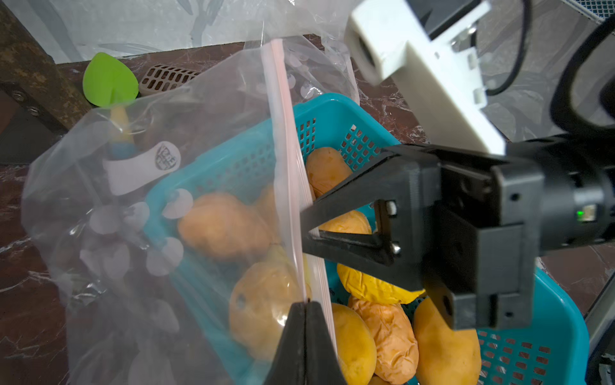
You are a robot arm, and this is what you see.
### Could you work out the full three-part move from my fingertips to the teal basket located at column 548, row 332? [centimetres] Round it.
23 right / 12 down / 6 forward

